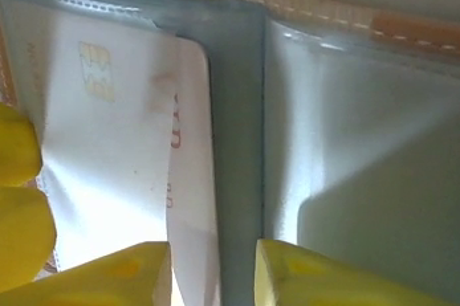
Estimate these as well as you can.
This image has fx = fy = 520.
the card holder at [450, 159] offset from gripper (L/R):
right by 3.4 centimetres
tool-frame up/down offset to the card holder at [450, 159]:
up by 2.8 centimetres
